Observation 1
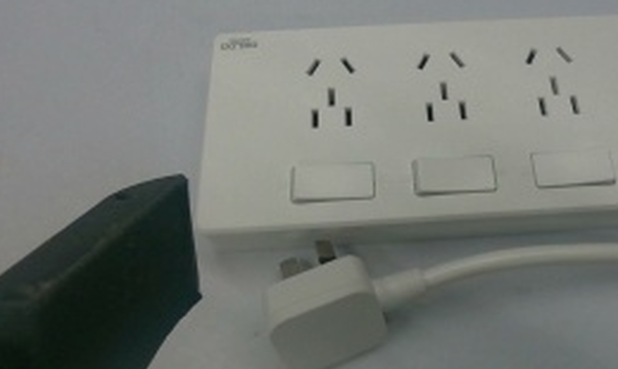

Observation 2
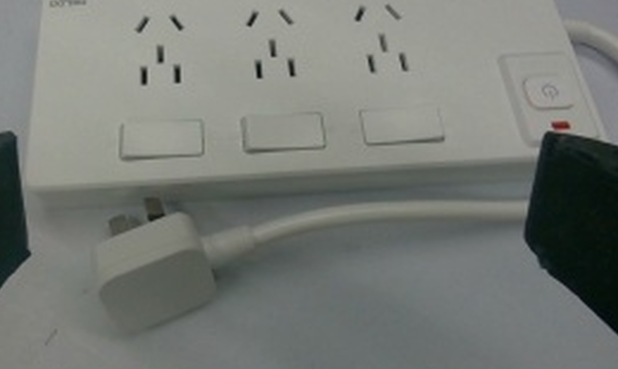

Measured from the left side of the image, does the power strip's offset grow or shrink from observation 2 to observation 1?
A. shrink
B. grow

B

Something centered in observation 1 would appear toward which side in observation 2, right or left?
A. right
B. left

B

